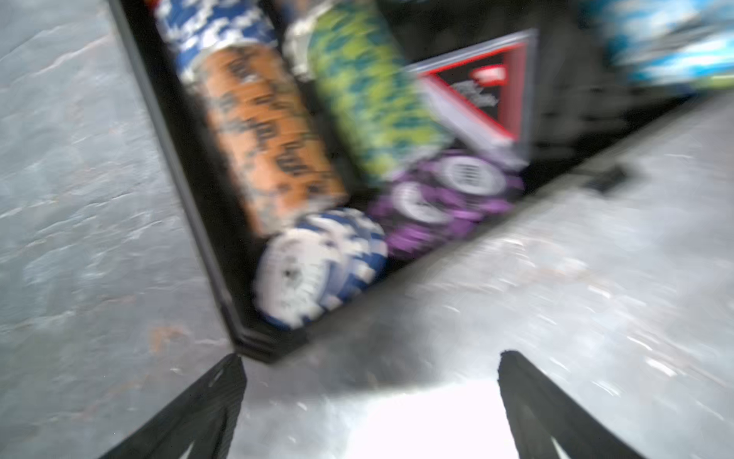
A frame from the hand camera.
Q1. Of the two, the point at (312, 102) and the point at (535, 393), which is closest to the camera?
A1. The point at (535, 393)

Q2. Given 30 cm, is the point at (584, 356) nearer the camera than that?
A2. Yes

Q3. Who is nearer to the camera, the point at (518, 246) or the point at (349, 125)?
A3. The point at (349, 125)

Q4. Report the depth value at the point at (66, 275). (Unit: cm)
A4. 14.2 cm

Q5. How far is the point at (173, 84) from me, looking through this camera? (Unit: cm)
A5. 13.9 cm

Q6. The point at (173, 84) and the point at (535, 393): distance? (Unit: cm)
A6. 20.3 cm

